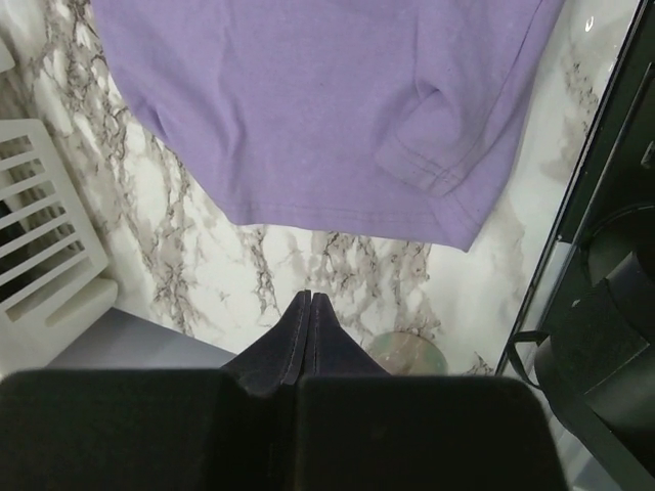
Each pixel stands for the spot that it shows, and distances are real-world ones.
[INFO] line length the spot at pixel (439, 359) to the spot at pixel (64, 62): 42.1 cm
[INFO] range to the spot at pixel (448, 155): 26.2 cm
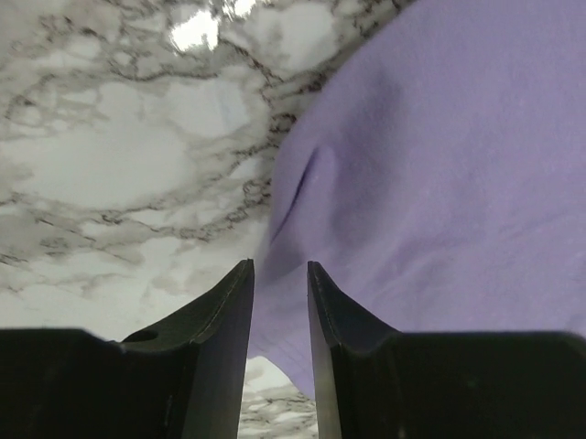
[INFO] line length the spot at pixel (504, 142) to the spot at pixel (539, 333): 13.1 cm
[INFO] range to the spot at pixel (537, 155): 14.5 cm
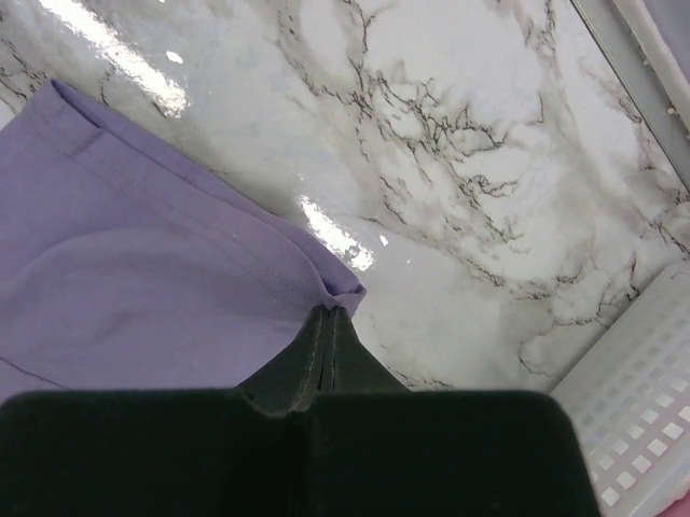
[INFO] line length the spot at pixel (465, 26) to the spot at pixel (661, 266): 20.7 cm
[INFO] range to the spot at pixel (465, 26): 21.2 cm
